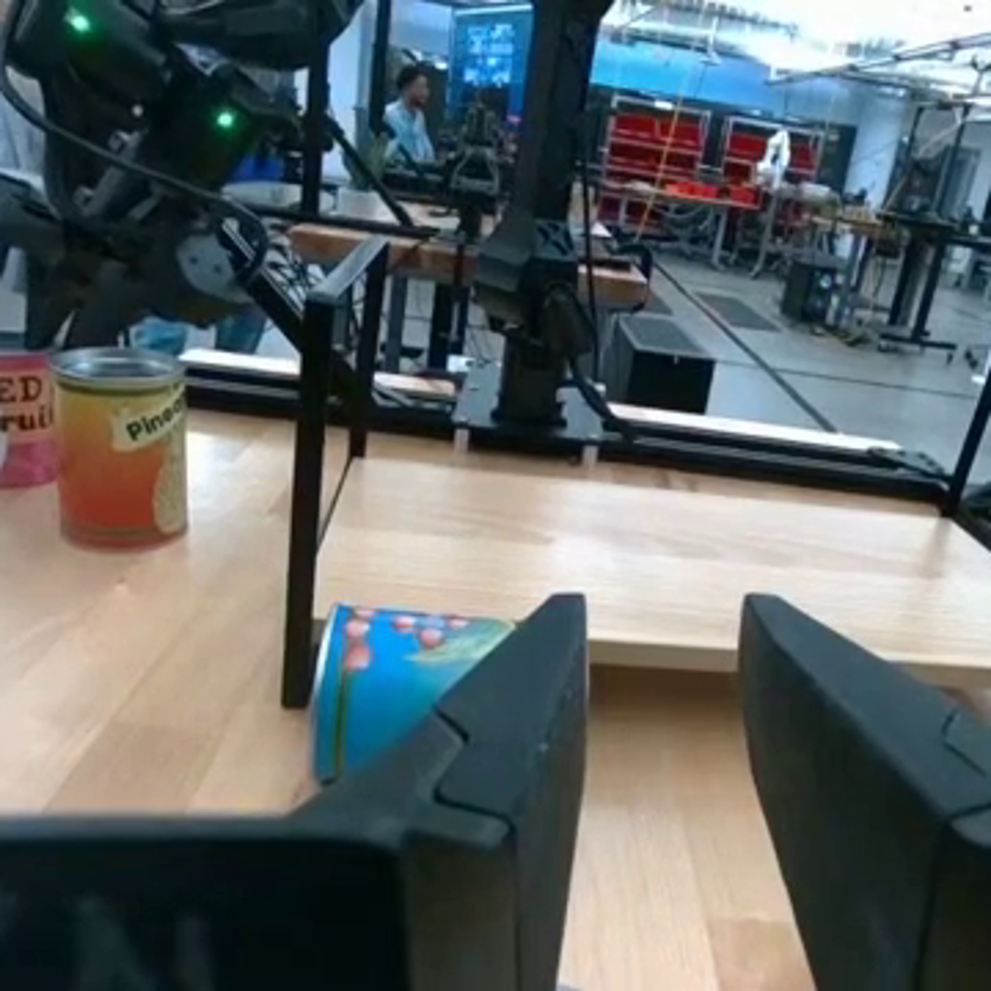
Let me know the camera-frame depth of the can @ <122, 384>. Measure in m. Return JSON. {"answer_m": 0.458}
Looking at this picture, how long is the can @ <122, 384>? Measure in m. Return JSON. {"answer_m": 0.108}
